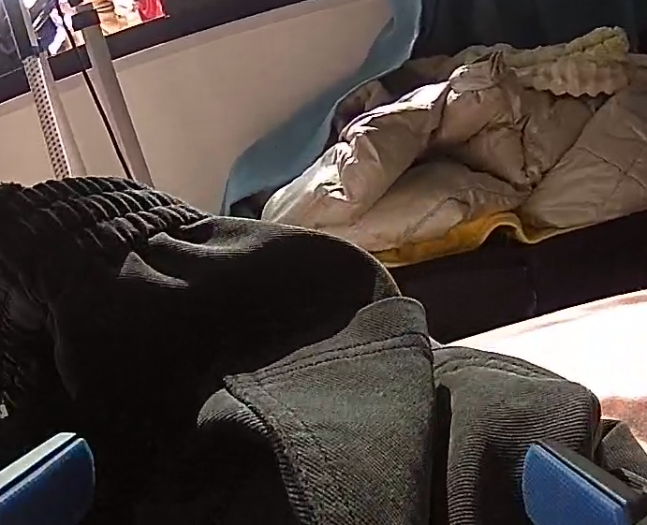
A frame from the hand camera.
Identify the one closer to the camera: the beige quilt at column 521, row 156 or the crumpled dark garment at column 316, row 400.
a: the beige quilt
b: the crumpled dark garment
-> b
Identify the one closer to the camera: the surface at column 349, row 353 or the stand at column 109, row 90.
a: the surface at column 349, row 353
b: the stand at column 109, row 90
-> a
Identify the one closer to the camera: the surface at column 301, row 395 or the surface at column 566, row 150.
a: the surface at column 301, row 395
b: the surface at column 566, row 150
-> a
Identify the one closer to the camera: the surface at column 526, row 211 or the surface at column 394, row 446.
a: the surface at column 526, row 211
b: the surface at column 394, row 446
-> b
